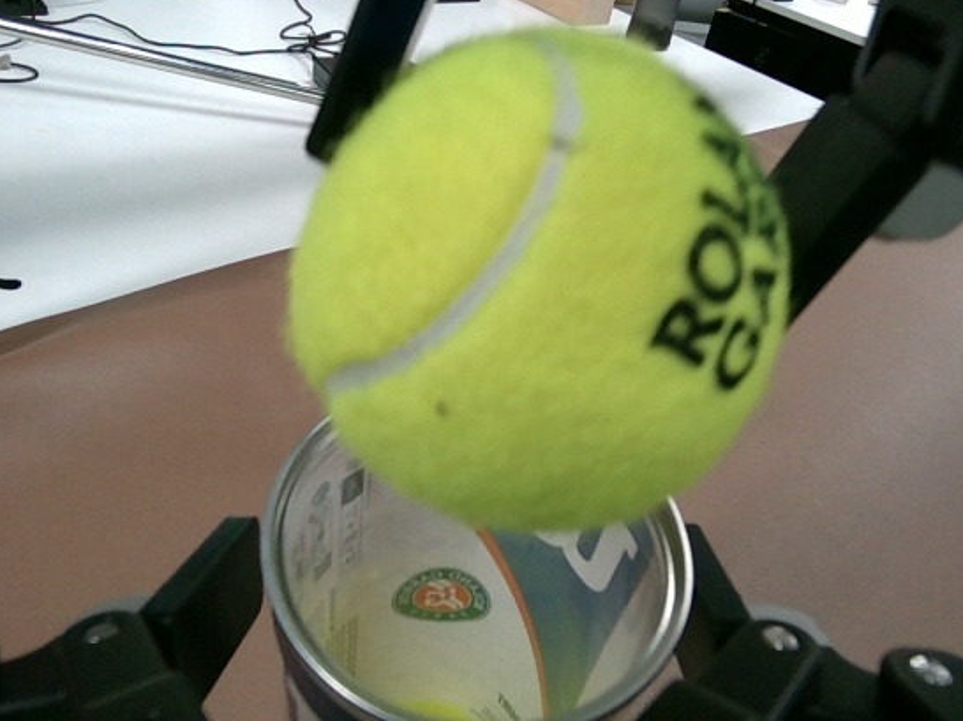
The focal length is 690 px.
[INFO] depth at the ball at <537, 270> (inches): 3.1
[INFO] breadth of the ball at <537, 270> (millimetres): 68
